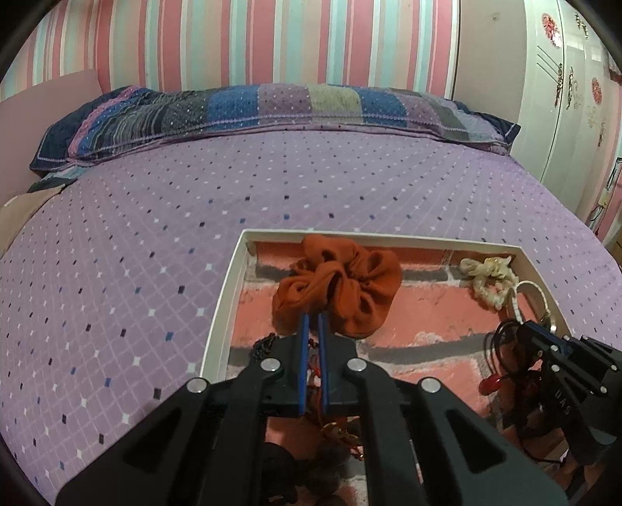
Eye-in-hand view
(1) From this vantage point, how far off is the spot at (350, 406)? Answer in a sentence.
Solution: Along the camera's viewing axis, the spot at (350, 406) is 6 cm out.
(2) What is the depth value of the spot at (121, 286)? Answer in a sentence.
Solution: From the viewpoint of this photo, the spot at (121, 286) is 19 cm away.
(3) Which is farther out, the spot at (295, 78) or the spot at (456, 211)? Answer in a sentence.
Solution: Between the spot at (295, 78) and the spot at (456, 211), the one lying at greater depth is the spot at (295, 78).
(4) The spot at (121, 262) is how far from the camera? Answer in a sentence.
Solution: Measured from the camera, the spot at (121, 262) is 22 cm away.
(5) Compute the depth of the spot at (416, 258) in camera coordinates. Answer in a sentence.
Solution: Relative to the camera, the spot at (416, 258) sits at a depth of 23 cm.
(6) What's the distance from my viewpoint to the spot at (470, 285)? Tell me briefly.
Solution: The spot at (470, 285) is at a depth of 21 cm.
